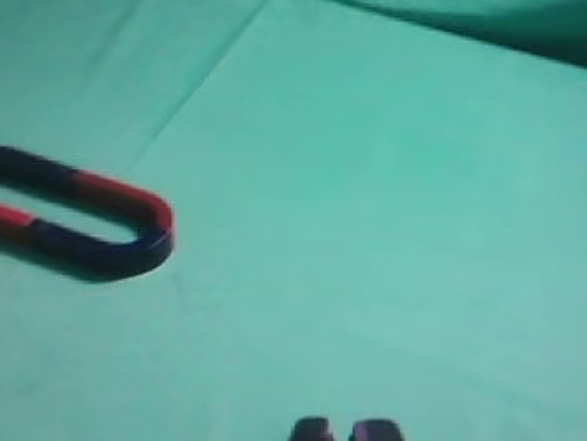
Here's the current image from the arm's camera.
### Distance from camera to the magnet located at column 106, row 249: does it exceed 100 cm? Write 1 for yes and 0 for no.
0

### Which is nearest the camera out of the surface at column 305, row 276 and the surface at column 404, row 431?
surface at column 404, row 431

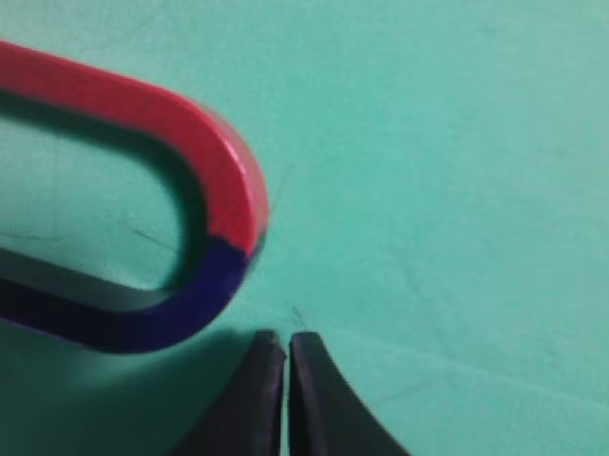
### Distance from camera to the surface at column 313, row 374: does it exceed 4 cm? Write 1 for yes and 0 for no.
1

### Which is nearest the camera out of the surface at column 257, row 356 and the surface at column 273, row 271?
surface at column 257, row 356

